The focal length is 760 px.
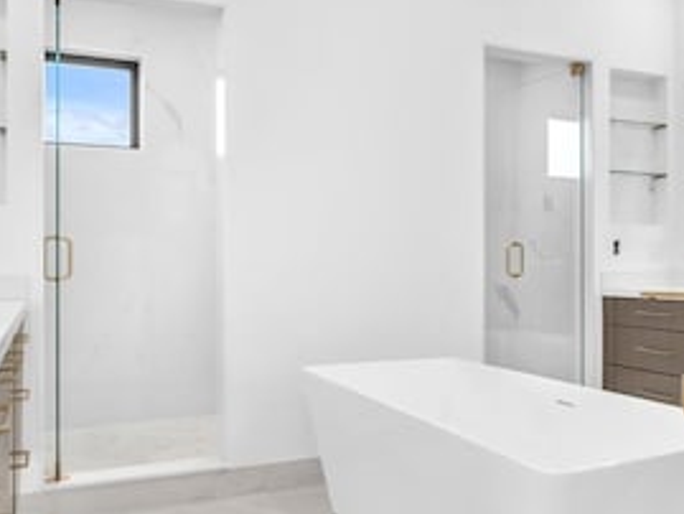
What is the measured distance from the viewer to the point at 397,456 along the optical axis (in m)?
2.29

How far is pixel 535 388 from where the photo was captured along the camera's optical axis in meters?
2.81

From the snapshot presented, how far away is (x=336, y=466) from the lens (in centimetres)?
285

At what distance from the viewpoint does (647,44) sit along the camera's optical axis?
4288 mm

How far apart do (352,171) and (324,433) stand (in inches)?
48.5

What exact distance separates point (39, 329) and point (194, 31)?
1.58m

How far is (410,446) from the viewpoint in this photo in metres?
2.19

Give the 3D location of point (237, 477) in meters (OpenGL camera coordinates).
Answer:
(-0.44, -0.95, -3.27)

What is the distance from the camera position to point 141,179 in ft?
14.5

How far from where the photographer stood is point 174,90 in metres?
4.38

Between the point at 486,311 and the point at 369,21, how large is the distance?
156cm

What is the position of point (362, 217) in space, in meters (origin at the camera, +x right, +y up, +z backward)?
(0.11, 0.18, -3.53)

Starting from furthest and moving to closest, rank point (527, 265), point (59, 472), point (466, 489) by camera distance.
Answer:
point (527, 265), point (59, 472), point (466, 489)

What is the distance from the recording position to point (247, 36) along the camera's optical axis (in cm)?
336

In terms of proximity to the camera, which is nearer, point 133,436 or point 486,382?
point 486,382

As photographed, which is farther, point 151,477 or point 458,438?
point 151,477

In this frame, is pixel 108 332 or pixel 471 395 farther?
pixel 108 332

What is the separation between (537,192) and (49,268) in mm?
2476

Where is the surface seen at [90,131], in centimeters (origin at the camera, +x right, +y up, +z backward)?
(-136, 68, -432)

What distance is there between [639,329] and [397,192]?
4.86 ft

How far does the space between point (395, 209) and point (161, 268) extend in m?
1.58

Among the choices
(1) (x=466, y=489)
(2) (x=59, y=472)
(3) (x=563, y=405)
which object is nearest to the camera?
(1) (x=466, y=489)

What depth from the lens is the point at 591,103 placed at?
4135 mm
